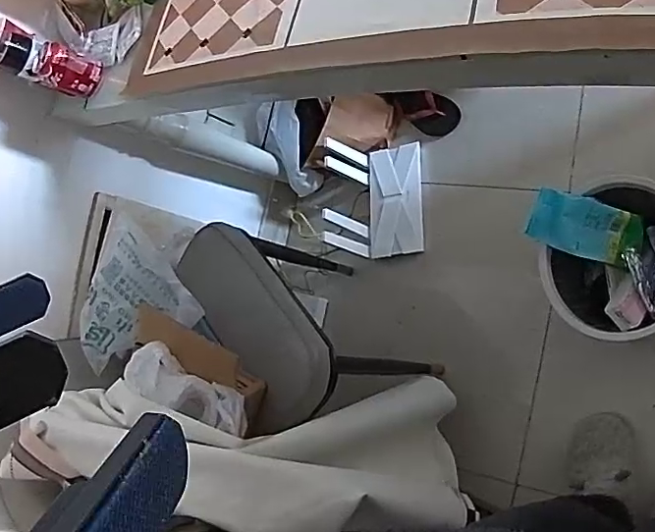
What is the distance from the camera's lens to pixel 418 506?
3.002 ft

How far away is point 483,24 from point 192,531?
0.706m

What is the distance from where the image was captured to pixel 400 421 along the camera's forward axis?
1.041 meters

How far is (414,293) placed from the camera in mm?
1350

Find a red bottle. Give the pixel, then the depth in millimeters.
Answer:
(58, 65), 847 millimeters

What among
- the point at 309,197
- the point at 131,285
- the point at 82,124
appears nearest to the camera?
the point at 131,285

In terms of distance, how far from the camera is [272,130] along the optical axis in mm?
1397

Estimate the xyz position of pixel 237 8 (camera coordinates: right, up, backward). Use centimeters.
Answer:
(-12.3, 32.0, -71.4)

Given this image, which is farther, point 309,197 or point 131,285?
point 309,197

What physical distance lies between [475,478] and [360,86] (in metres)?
0.881

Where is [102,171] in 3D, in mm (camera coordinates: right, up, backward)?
(-457, 183, -1155)

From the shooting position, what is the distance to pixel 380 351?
137.8cm

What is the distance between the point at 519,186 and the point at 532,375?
0.399 metres

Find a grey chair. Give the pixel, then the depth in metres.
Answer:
[254,312], 1.006 metres

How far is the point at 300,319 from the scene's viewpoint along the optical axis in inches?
38.51

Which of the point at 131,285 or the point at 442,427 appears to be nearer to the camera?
the point at 131,285

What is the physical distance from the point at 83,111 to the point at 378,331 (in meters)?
0.803

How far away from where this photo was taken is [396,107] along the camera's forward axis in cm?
145.4

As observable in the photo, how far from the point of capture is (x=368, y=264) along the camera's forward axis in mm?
1444
